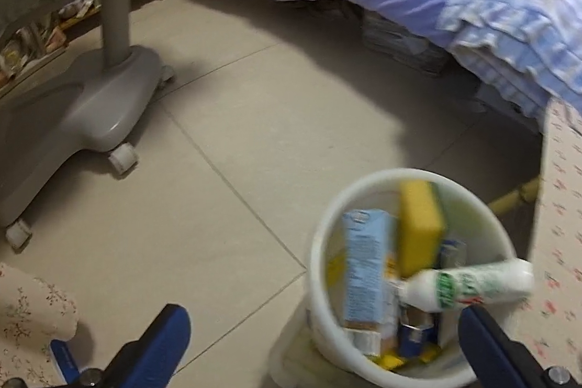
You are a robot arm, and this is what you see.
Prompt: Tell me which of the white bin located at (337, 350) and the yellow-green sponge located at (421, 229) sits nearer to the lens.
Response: The white bin

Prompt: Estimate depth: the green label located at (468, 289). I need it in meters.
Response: 0.231 meters

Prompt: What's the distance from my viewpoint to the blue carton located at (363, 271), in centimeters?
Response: 25.2 centimeters

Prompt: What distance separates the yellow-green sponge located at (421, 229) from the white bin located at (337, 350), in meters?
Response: 0.111 meters

